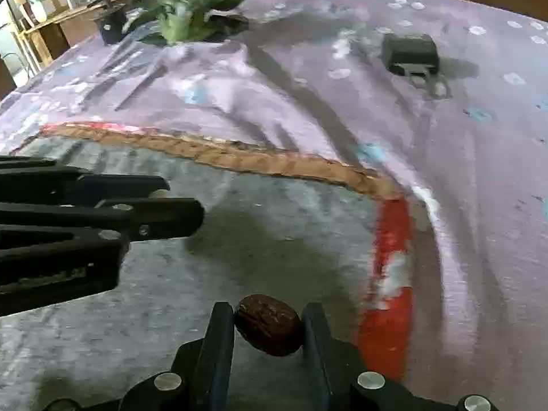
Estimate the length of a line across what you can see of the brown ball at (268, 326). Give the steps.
True size ≈ 1.8 cm
Opposite edges: (258, 348), (281, 301)
Apparent size = √((281 − 258)² + (348 − 301)²) = 52 px
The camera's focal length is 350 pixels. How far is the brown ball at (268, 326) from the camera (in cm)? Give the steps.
Distance from the camera = focal length × true size ÷ apparent size = 350 × 1.8 ÷ 52 = 12.1 cm
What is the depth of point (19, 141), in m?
0.353
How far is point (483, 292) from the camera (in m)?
0.134
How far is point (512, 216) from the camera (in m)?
0.157
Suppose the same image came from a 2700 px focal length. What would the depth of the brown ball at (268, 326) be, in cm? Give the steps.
Distance from the camera = focal length × true size ÷ apparent size = 2700 × 1.8 ÷ 52 = 93.5 cm
